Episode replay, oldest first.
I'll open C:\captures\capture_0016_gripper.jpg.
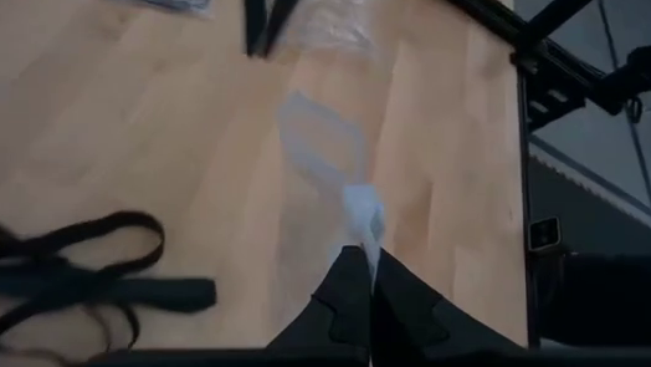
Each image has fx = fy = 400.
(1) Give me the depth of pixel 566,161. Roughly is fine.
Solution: Estimated at 2119 millimeters.
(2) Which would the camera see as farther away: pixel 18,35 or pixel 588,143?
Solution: Pixel 588,143 is farther.
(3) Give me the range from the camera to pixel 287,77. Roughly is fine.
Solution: I'd say 479 millimeters.
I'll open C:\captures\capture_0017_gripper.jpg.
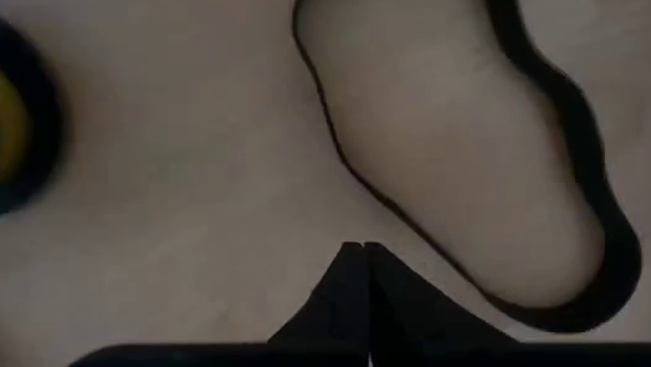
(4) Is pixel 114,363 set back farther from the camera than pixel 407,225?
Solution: No.
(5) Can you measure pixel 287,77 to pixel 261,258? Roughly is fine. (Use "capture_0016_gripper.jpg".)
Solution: Looks like 223 millimeters.
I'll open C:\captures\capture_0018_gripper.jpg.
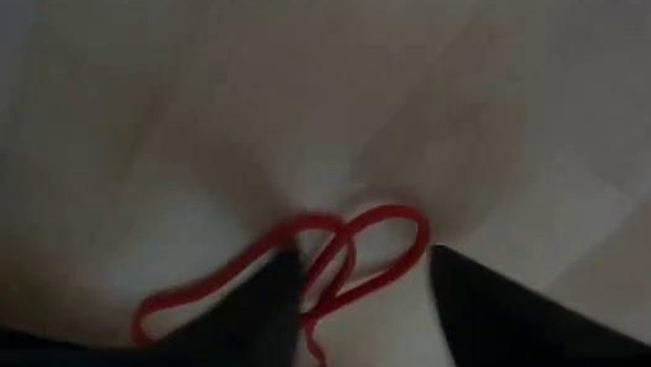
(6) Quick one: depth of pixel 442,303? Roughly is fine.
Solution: Looks like 98 millimeters.
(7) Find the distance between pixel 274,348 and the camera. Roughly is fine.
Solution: Close to 81 millimeters.
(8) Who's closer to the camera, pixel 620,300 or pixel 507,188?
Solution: Pixel 507,188 is nearer the lens.
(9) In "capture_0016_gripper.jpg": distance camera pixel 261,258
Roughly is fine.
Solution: Roughly 370 millimeters from the viewpoint.
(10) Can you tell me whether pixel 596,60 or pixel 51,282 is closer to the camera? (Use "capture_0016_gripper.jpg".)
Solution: Pixel 51,282 is closer.
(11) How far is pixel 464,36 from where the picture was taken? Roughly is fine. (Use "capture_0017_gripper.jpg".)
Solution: 128 millimeters, roughly.
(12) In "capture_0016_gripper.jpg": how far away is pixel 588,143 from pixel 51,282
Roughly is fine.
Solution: Around 2687 millimeters, point to point.
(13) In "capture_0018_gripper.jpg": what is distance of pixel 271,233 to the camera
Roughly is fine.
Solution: Roughly 103 millimeters from the viewpoint.
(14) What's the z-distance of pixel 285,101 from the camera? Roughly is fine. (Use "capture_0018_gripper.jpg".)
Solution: Close to 85 millimeters.
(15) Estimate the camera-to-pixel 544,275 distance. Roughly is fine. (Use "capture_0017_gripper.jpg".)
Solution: 146 millimeters, roughly.
